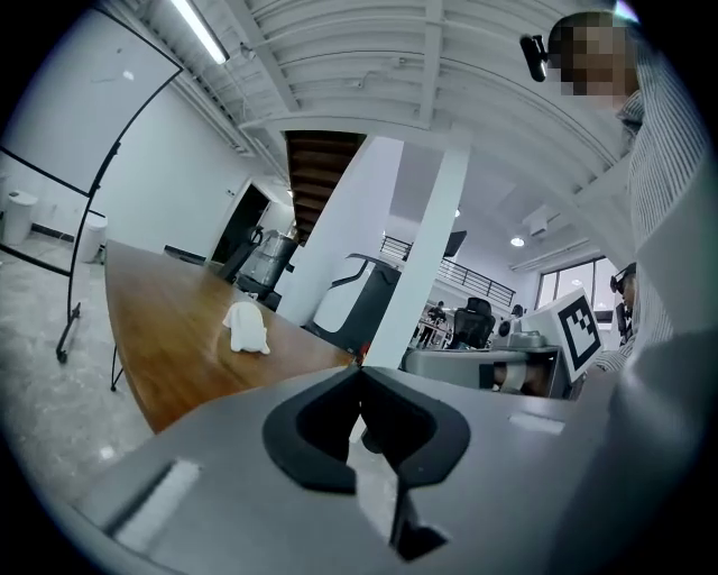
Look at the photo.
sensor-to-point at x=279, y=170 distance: 287 cm
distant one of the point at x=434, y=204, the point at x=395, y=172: the point at x=395, y=172
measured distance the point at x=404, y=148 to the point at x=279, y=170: 255 cm
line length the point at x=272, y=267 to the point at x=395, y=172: 297 cm
